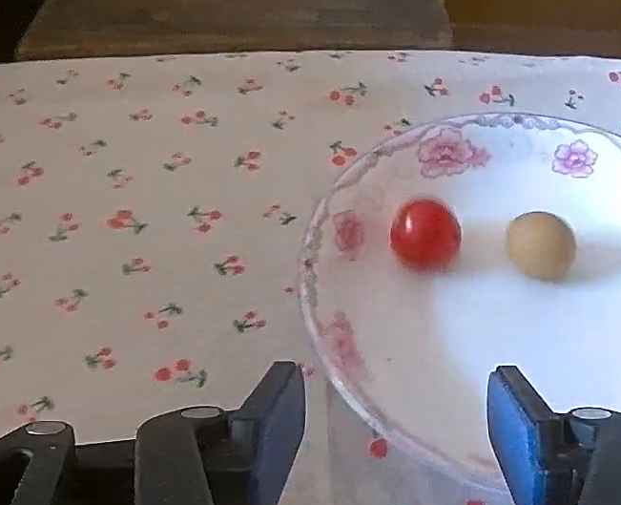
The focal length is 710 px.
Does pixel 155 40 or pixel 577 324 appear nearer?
pixel 577 324

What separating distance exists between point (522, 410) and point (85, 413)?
0.187 metres

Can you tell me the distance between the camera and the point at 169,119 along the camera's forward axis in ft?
1.223

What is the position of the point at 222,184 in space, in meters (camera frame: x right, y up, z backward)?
(-0.042, 0.032, -0.341)

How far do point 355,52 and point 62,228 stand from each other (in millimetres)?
194

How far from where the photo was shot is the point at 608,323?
0.889 feet

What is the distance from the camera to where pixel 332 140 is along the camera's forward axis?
1.183ft

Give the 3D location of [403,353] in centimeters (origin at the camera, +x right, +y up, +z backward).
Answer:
(3.4, -3.8, -26.3)

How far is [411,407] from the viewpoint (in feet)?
0.792

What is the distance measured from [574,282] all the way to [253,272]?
136mm

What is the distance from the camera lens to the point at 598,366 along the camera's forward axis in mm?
258

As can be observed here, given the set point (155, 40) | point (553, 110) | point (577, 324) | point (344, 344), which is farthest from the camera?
point (155, 40)

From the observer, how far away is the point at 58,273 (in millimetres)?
303

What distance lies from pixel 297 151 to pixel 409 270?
100mm

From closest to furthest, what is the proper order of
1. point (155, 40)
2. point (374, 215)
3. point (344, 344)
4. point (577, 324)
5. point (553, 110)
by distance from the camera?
point (344, 344)
point (577, 324)
point (374, 215)
point (553, 110)
point (155, 40)

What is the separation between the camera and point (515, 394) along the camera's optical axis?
125 mm

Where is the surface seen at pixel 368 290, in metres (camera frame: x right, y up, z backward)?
(0.023, -0.015, -0.279)

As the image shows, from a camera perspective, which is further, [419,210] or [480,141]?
[480,141]

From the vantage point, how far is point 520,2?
2.973 ft

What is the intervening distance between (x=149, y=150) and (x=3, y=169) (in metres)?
0.080

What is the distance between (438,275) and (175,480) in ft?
0.711

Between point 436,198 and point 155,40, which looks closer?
point 436,198

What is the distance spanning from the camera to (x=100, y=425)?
253mm
